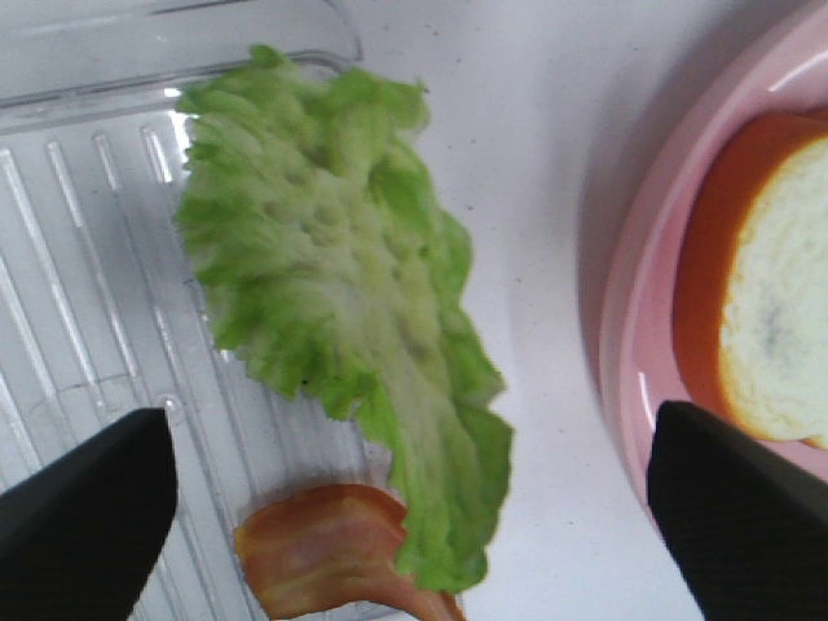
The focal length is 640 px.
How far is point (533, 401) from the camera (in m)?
0.20
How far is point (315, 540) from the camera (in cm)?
19.6
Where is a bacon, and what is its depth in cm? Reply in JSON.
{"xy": [330, 563], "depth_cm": 20.0}
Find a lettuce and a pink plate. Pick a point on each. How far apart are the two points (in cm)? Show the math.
Lettuce: at (343, 335), depth ≈ 16.3 cm
Pink plate: at (635, 375), depth ≈ 18.9 cm
Difference in the image plane ≈ 8.5 cm
Depth difference = 18.9 - 16.3 = 2.6 cm
Distance = √(difference in the image plane² + depth difference²) = √(8.5² + 2.6²) = 8.9 cm
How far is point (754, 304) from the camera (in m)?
0.18
